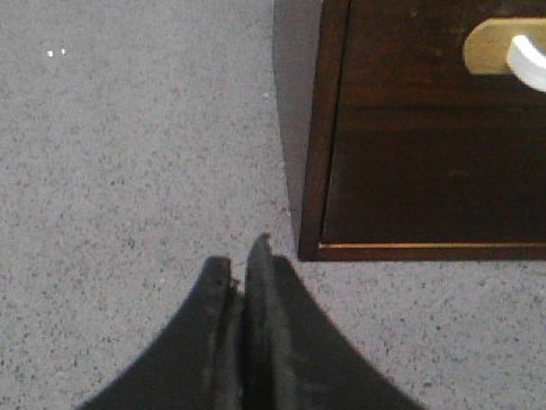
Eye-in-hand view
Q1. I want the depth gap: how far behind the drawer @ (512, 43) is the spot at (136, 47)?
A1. around 291 mm

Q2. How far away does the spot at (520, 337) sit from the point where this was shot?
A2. around 363 mm

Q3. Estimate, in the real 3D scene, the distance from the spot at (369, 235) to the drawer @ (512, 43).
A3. around 138 mm

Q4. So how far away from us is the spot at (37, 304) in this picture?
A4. around 366 mm

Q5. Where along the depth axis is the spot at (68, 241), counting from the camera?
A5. around 402 mm

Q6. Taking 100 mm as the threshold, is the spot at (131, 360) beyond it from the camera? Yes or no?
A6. yes

